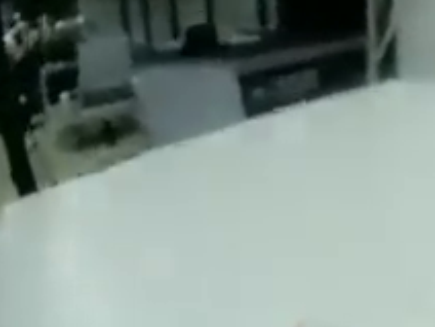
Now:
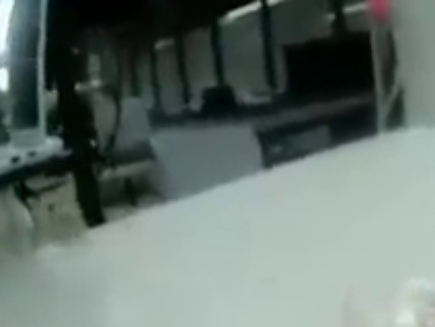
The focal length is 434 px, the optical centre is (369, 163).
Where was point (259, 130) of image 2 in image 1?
[241, 72]
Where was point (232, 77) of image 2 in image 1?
[220, 15]
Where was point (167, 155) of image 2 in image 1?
[148, 94]
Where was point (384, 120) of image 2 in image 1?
[376, 67]
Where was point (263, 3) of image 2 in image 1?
out of view
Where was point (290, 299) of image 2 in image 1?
out of view
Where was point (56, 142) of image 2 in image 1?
out of view
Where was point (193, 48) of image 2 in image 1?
out of view
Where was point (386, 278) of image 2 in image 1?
out of view
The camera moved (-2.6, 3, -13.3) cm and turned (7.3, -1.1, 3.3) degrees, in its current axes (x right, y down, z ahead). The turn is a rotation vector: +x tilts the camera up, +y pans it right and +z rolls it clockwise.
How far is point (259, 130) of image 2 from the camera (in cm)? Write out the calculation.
In image 1: (241, 72)
Lens distortion: too large to triangulate
Estimated depth ≈ 214.0 cm
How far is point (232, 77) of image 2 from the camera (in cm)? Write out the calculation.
In image 1: (220, 15)
Lens distortion: too large to triangulate
Estimated depth ≈ 432.6 cm
